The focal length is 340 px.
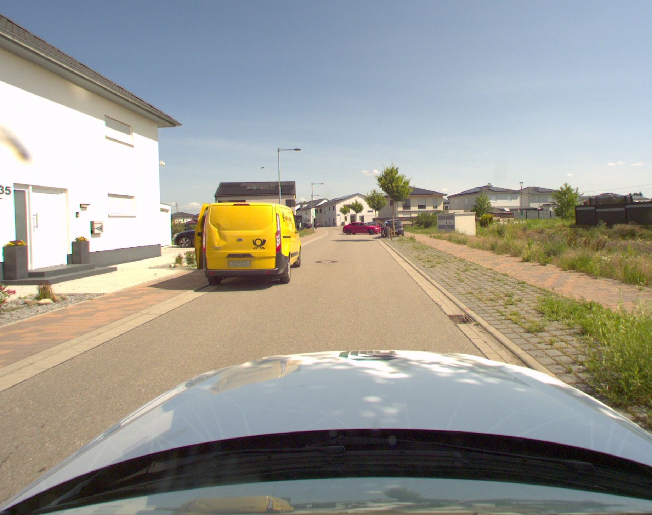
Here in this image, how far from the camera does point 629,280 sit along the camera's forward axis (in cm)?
638

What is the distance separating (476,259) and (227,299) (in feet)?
26.5

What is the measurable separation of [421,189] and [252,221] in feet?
206

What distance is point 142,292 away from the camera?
26.5 feet

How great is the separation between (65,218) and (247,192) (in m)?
52.6

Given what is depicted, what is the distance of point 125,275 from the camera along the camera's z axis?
34.8ft

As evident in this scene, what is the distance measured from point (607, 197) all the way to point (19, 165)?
36.2 meters

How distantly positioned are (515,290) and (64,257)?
12.2 metres

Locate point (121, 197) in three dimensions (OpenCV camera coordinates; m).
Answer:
(-7.37, -2.22, 13.28)

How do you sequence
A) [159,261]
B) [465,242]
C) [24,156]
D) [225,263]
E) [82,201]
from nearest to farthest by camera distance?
1. [225,263]
2. [24,156]
3. [82,201]
4. [159,261]
5. [465,242]

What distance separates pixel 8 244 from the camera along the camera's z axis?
9173mm

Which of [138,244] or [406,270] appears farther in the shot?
[138,244]

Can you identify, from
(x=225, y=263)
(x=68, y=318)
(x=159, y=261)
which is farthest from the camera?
(x=159, y=261)

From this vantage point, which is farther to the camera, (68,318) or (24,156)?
(24,156)

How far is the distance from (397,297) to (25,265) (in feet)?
29.9

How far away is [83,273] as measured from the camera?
1018 cm

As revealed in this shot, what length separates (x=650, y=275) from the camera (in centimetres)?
586

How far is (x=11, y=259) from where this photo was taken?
29.9 ft

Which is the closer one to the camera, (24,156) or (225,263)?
(225,263)

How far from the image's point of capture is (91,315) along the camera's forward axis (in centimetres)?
632

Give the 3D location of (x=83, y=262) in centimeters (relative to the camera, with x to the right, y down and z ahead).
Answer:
(-709, 9, 1112)

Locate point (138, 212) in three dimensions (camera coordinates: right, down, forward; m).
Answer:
(-7.16, -1.77, 14.09)

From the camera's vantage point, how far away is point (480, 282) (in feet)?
24.4
